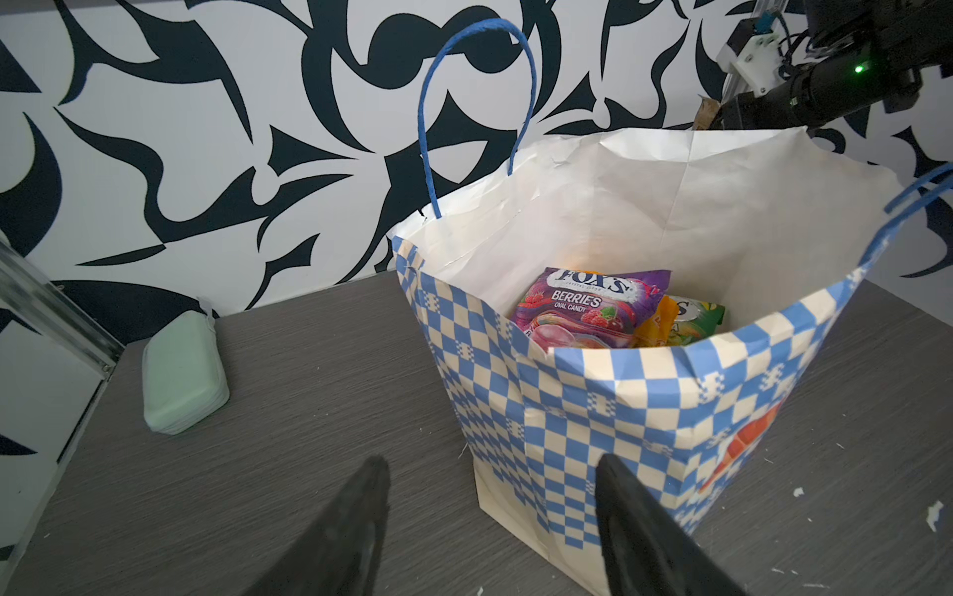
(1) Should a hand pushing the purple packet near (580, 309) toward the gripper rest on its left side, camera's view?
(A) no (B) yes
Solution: A
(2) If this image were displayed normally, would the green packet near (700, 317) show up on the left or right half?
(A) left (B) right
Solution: B
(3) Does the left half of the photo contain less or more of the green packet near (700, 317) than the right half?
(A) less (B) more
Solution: A
